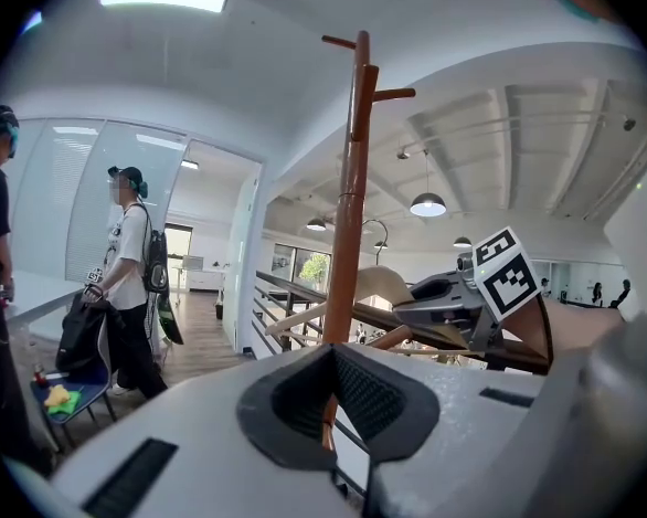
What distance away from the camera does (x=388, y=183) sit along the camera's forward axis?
4.119 metres

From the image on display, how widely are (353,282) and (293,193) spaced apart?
521.4 centimetres

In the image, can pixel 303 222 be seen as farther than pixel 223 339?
Yes

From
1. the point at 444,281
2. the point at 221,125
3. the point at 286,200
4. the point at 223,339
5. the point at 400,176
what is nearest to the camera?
the point at 444,281

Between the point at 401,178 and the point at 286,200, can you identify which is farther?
the point at 286,200

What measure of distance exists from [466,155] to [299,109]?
3253 millimetres

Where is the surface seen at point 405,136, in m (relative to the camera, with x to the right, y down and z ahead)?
(1.497, -2.274, 2.477)

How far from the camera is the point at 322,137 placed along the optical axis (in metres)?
1.211

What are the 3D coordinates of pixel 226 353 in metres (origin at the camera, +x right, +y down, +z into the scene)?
(-1.199, 1.167, 1.732)

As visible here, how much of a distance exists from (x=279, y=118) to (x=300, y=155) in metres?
1.148

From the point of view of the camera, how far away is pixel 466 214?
14.257 ft

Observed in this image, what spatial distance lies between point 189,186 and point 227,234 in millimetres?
1663

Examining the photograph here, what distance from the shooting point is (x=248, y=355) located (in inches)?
71.08

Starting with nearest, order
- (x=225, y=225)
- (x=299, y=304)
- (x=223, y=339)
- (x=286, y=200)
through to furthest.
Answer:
(x=223, y=339)
(x=225, y=225)
(x=286, y=200)
(x=299, y=304)

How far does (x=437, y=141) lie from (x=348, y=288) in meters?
3.761

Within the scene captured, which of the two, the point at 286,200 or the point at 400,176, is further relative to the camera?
the point at 286,200

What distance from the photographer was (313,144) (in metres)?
1.341

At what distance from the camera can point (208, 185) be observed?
3.693 metres

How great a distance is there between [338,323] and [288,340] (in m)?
1.441

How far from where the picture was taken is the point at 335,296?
0.180m

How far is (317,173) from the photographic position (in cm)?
381.0

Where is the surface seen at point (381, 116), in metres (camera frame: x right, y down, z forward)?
(0.369, -0.930, 0.856)

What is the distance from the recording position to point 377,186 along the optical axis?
3.959 meters
